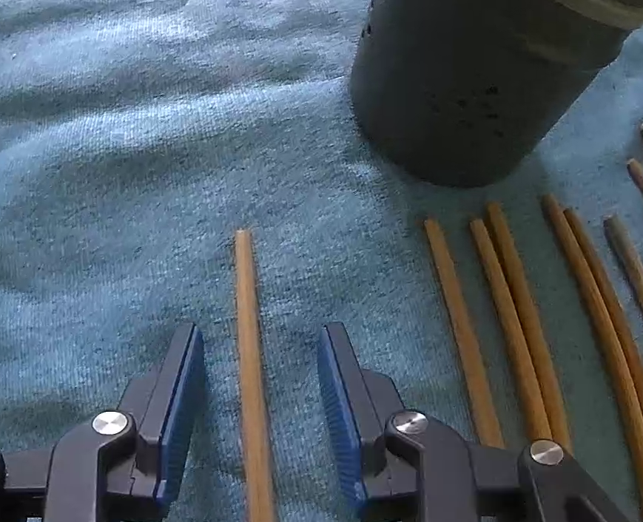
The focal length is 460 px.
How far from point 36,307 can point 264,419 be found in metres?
0.08

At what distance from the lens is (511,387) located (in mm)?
136

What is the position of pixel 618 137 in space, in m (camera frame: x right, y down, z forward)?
(0.147, -0.055, 0.182)

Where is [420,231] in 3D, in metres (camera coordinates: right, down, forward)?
(0.033, -0.010, 0.149)

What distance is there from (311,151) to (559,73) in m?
0.09

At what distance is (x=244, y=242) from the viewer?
0.450 ft

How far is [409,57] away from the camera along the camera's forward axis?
0.12m

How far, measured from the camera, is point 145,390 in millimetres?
86

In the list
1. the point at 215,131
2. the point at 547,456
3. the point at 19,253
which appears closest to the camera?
the point at 547,456

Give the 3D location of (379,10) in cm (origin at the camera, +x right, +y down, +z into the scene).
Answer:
(1.9, -7.2, 11.8)

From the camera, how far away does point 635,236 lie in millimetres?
164

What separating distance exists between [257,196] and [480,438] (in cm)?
10.5

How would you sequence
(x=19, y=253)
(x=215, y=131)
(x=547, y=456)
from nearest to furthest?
1. (x=547, y=456)
2. (x=19, y=253)
3. (x=215, y=131)

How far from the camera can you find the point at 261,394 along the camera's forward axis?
12.4cm

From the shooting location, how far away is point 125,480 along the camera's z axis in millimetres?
65

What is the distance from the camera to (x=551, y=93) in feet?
0.35

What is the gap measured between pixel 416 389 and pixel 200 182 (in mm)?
95

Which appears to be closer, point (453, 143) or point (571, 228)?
point (453, 143)

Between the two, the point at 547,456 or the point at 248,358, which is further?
the point at 248,358

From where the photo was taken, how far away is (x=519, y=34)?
3.49 inches

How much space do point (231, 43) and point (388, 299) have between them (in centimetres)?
11.7

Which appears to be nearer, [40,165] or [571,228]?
[40,165]

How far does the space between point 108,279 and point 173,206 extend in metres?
0.03
